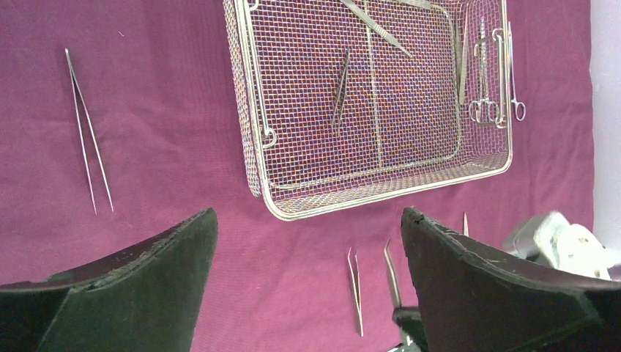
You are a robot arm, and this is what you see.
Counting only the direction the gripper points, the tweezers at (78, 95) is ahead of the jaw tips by 5.1 inches.
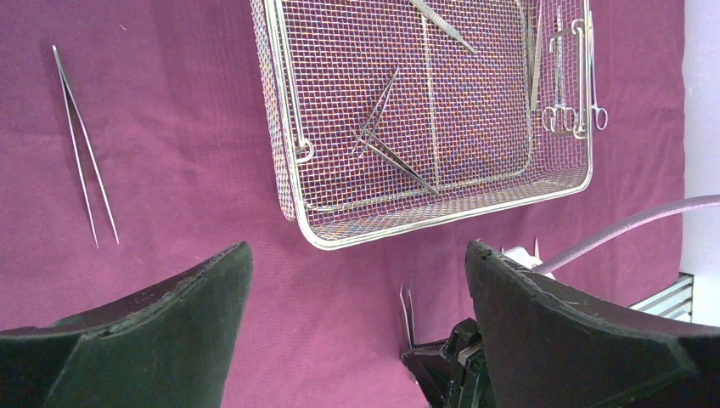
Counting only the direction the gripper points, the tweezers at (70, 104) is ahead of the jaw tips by 4.8 inches.
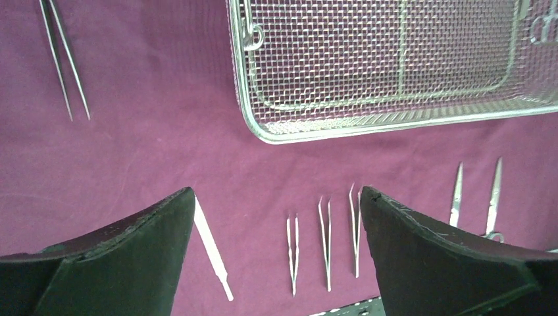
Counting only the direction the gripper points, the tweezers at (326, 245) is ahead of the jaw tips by 1.7 inches.
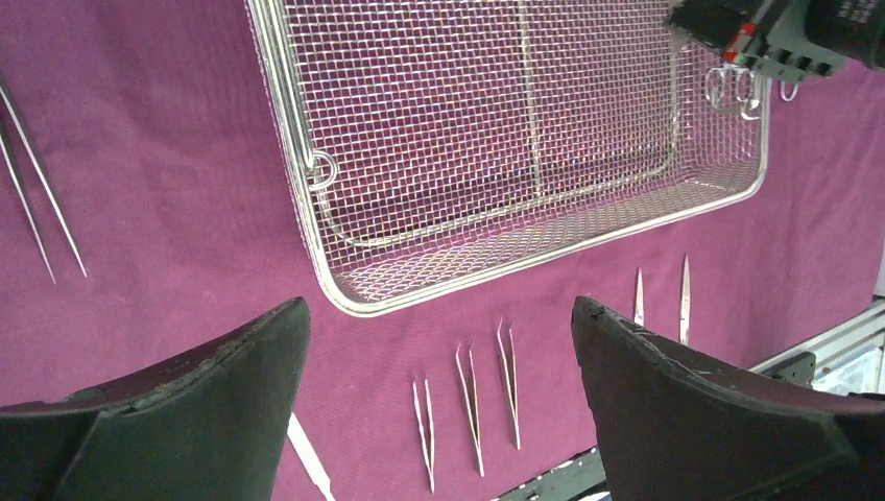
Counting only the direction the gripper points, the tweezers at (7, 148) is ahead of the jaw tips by 3.2 inches.
